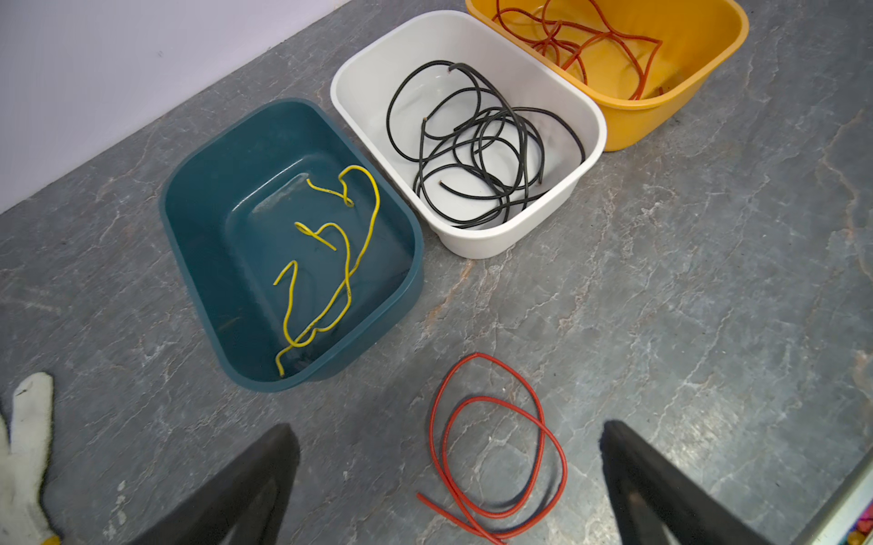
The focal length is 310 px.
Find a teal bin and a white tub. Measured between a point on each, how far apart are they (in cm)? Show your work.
Teal bin: at (238, 195), depth ≈ 33.0 cm
White tub: at (444, 35), depth ≈ 33.3 cm
Gap in the image plane ≈ 27.6 cm
Depth gap = 33.3 - 33.0 = 0.3 cm
Distance = sqrt(gap in the image plane^2 + depth gap^2) = sqrt(27.6^2 + 0.3^2) = 27.6 cm
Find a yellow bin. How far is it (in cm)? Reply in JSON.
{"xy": [701, 29], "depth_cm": 29.2}
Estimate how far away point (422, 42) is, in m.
0.336
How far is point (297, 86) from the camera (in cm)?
41.3
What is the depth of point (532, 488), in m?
0.211
